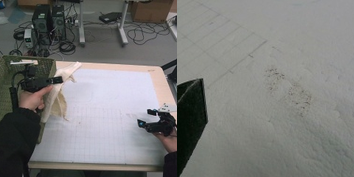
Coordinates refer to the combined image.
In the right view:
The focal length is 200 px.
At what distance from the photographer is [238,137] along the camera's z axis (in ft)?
0.465

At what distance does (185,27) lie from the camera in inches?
9.01

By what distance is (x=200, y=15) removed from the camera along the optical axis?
0.240 m

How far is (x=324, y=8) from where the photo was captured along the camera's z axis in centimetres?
21.6

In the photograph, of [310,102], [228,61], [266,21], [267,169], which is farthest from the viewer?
[266,21]

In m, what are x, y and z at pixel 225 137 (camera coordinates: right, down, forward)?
(-0.028, 0.034, 0.143)

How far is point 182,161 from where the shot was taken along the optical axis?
0.075 m

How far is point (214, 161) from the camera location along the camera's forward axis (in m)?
0.134

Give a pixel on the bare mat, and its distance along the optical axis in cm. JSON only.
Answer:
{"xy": [292, 29], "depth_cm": 20.1}

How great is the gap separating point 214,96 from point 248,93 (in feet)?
0.091

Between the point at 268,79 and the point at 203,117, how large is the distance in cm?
7.9

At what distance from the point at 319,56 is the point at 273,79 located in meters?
0.045

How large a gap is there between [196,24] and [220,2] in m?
0.048

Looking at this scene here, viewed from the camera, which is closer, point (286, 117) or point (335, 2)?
point (286, 117)

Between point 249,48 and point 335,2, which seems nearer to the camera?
point 249,48

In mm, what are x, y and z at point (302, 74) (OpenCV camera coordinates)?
(30, -12, 166)

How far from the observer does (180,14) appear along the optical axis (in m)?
0.248

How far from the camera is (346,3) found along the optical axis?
21.6cm
